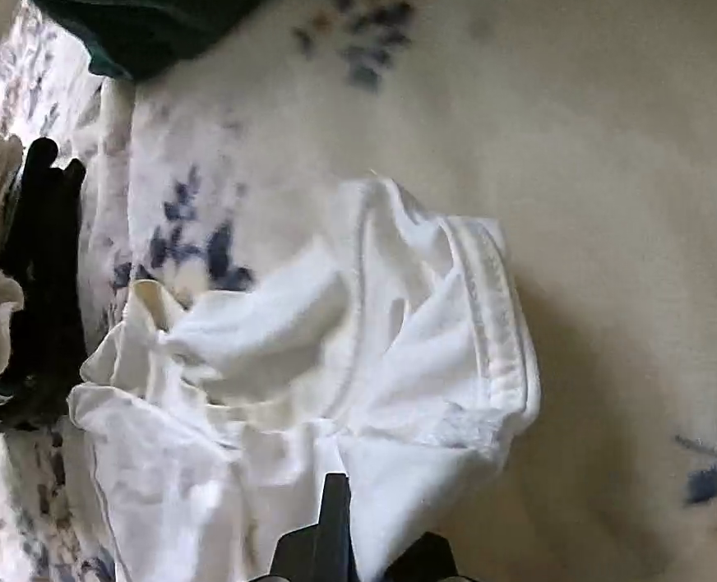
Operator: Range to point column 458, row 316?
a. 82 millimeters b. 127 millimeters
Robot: b
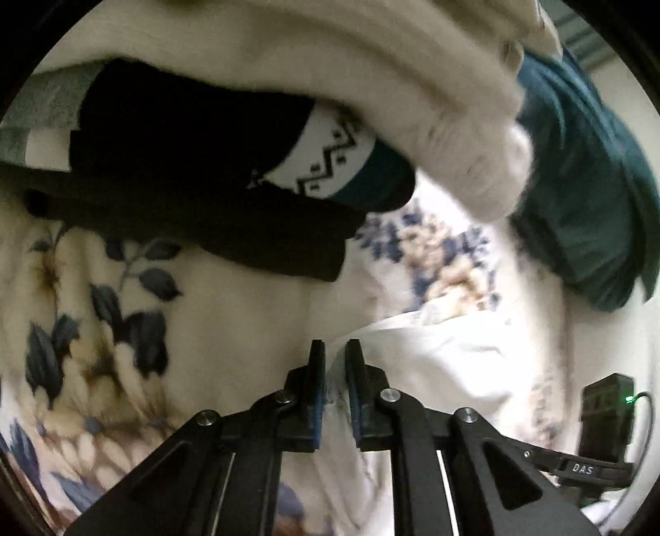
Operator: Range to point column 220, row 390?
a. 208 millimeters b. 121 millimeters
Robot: b
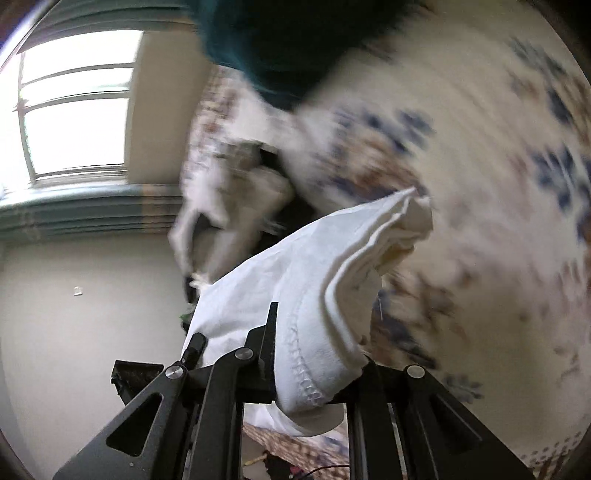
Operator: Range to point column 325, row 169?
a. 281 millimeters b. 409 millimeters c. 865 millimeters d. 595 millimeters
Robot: b
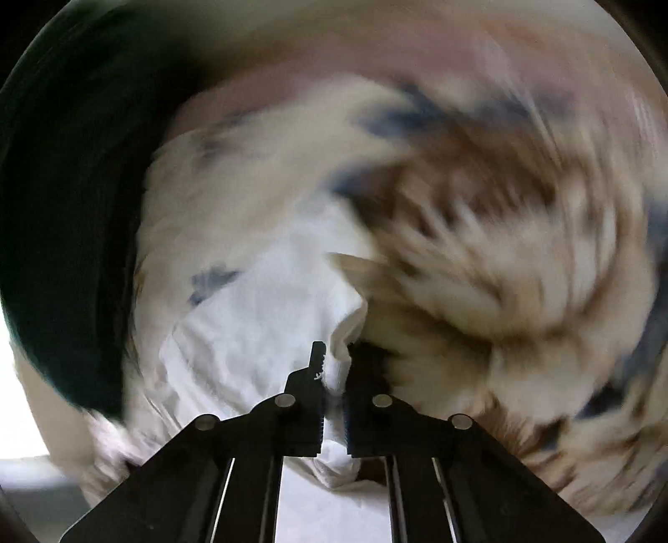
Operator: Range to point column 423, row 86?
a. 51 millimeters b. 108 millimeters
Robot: b
